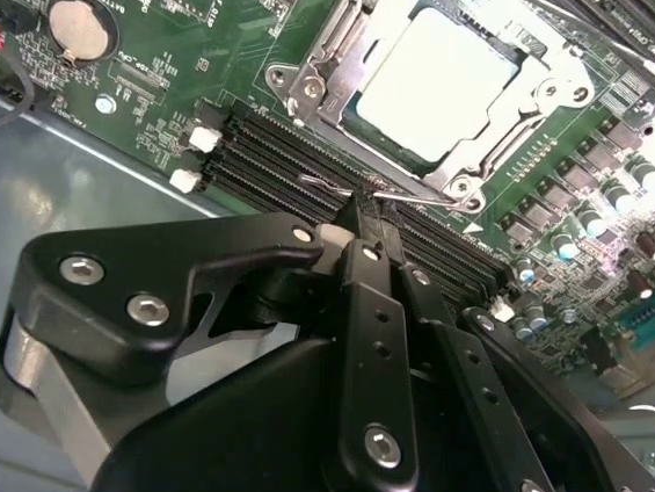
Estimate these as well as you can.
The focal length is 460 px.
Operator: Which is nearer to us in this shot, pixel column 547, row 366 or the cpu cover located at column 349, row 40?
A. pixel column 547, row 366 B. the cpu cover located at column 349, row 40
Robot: B
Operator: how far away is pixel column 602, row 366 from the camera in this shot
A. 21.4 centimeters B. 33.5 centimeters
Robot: A
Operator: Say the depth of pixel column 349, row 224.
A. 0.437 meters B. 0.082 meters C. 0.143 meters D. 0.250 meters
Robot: C
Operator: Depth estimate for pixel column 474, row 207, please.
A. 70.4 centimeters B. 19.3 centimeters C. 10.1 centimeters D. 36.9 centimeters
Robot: B
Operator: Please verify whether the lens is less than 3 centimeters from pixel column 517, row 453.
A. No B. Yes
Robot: A
